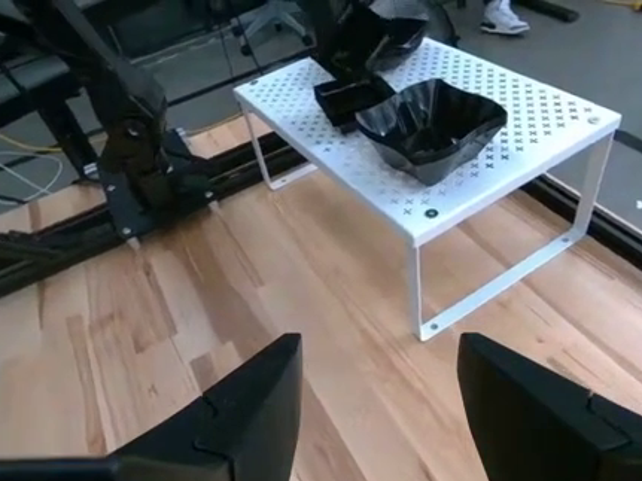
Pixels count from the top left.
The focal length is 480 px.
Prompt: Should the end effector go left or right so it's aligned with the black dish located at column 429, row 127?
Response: right

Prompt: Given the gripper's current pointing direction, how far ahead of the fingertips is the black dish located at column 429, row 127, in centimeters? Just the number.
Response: 32.1

